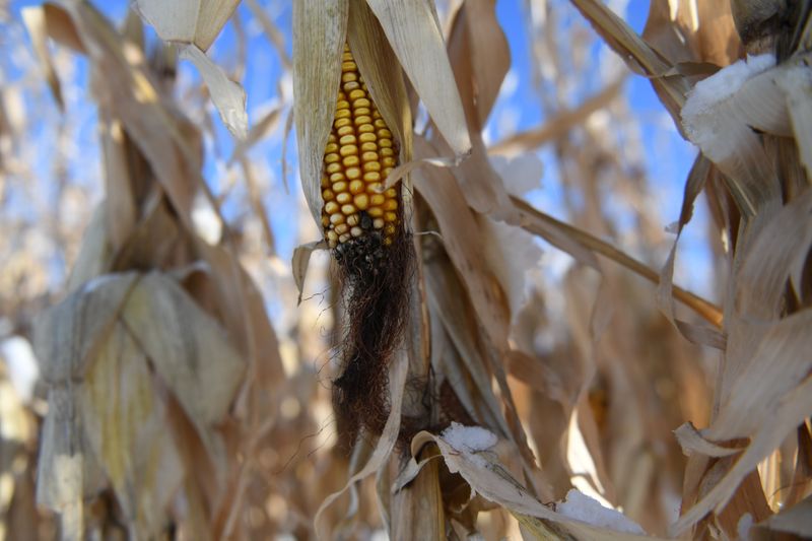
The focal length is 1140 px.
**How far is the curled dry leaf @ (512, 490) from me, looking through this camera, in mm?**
643 millimetres.

